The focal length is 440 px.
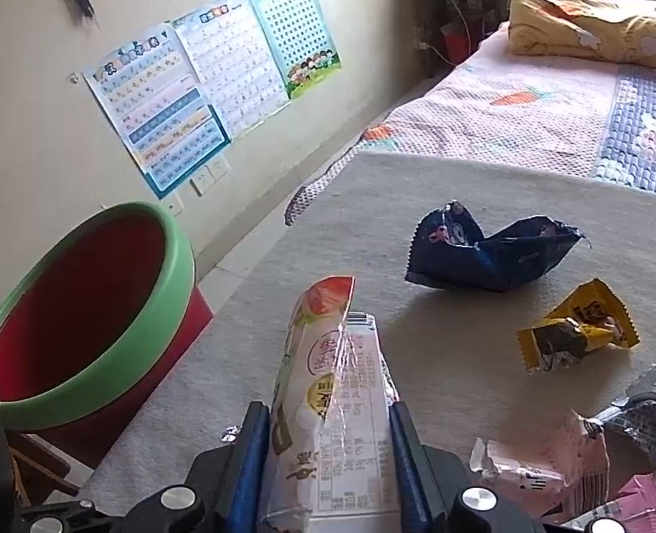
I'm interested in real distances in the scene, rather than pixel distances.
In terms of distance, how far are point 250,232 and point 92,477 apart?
5.607 ft

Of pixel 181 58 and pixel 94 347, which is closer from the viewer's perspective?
pixel 94 347

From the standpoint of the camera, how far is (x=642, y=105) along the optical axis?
3.216 ft

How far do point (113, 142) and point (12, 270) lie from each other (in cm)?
56.1

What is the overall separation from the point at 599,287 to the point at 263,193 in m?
1.831

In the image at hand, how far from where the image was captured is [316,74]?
2012mm

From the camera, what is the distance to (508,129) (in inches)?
41.21

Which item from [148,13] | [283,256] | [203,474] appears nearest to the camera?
[203,474]

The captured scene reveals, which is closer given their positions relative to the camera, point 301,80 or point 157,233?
point 157,233

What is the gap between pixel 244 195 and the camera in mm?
1881

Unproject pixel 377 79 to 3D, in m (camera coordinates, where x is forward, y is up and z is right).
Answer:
(2.351, 1.071, 0.282)

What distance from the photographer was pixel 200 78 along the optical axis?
1565 millimetres

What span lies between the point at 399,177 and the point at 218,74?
1.492m

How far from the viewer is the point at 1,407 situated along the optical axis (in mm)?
244

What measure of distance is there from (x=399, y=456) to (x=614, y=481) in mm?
153

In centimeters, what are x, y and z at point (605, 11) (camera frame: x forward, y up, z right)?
(120.8, 99.2, 103.5)

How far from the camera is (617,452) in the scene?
0.169m

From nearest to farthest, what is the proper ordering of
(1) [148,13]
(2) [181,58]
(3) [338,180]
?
(3) [338,180], (1) [148,13], (2) [181,58]

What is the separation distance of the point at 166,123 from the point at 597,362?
5.304ft

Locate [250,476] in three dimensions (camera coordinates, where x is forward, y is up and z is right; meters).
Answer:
(0.084, -0.044, -0.016)

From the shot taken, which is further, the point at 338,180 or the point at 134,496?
the point at 338,180

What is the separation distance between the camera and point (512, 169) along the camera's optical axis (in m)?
0.362

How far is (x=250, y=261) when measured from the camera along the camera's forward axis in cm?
178.1
